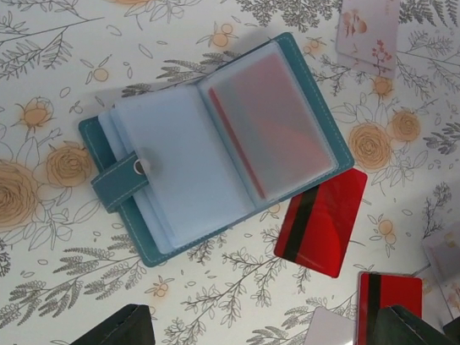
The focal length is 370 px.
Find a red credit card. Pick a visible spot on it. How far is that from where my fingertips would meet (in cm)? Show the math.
Where the fingertips would meet: at (266, 325), depth ≈ 9.5 cm
Red credit card: at (316, 231), depth ≈ 27.1 cm
Ahead = object depth - fingertip depth = 27.1 - 9.5 = 17.6 cm
Right of the fingertips ≈ 4.0 cm
Down from the fingertips ≈ -0.6 cm
Straight-line distance = √(ahead² + right² + down²) = √(17.6² + 4.0² + (-0.6)²) = 18.1 cm
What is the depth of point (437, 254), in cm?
29.7
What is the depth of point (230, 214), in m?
0.239
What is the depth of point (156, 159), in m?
0.222
